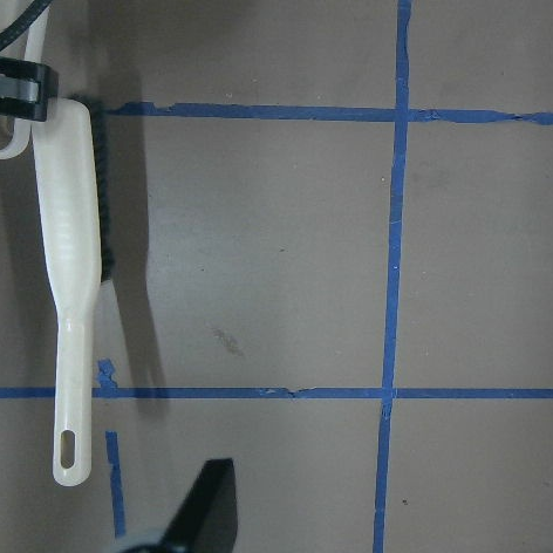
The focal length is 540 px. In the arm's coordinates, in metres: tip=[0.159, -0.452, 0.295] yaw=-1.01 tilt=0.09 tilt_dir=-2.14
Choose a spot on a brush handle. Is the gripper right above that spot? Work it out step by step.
Brush handle: pixel (63, 143)
Spot straight below the gripper: (356, 270)
Gap right in the picture ≈ -0.199 m
Gap up in the picture ≈ 0.107 m
Picture right, in the arm's axes = (cos(yaw), sin(yaw)) = (cos(-1.01), sin(-1.01)) = (0.532, -0.847)
Picture up, in the arm's axes = (-sin(yaw), cos(yaw)) = (0.847, 0.532)
Move = gap right · picture right + gap up · picture up = -0.199 · (0.532, -0.847) + 0.107 · (0.847, 0.532) = (-0.015, 0.225) m
Goal = tip + move = (0.159, -0.452) + (-0.015, 0.225) = (0.144, -0.227) m
Length of the move = √((-0.015)² + 0.225²) = 0.225 m
Lined up (within 0.02 m)? 0.225 ≥ 0.02, so no
